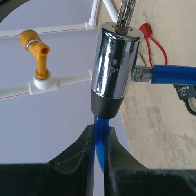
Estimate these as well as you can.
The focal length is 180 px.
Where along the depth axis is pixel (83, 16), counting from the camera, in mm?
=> 845
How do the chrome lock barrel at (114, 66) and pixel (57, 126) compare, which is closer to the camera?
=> chrome lock barrel at (114, 66)
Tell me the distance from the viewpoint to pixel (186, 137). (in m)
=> 0.420
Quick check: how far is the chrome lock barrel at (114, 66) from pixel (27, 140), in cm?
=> 69.8
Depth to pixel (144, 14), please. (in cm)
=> 47.1
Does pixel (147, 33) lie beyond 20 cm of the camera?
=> yes
